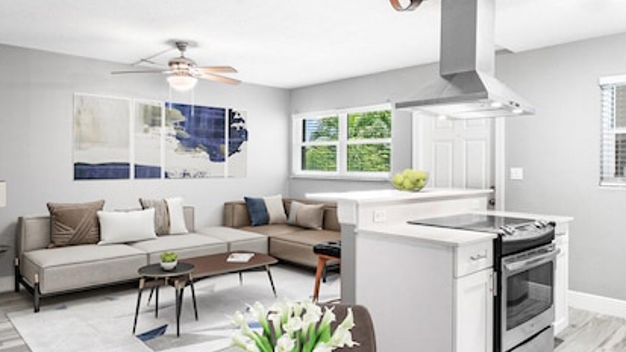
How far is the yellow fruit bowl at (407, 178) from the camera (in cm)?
348.2
